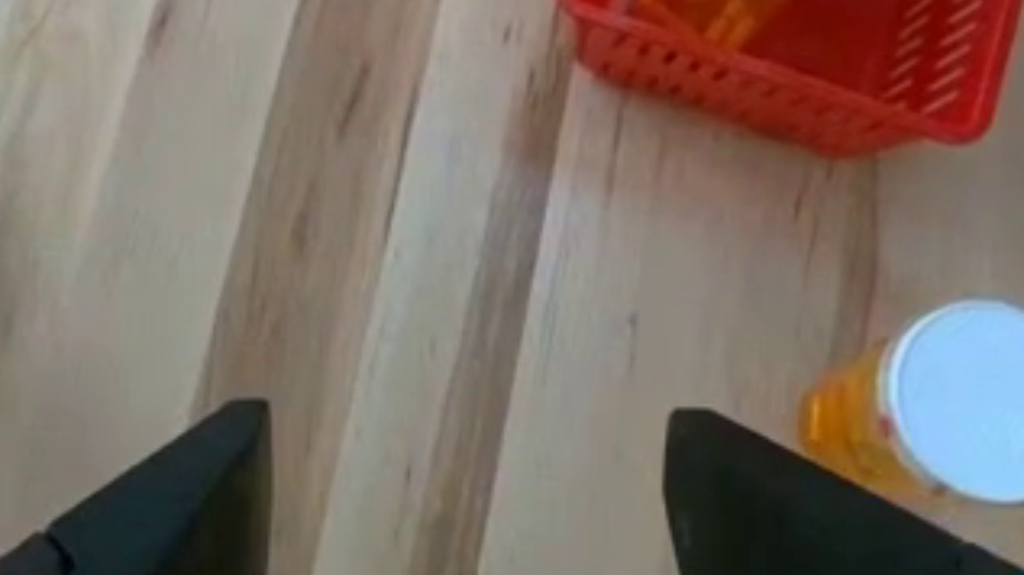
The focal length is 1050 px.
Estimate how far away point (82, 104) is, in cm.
32.0
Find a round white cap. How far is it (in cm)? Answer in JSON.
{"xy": [980, 386], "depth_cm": 23.2}
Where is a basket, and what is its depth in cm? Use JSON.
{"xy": [886, 17], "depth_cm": 32.1}
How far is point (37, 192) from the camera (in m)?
0.314
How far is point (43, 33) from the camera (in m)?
0.326
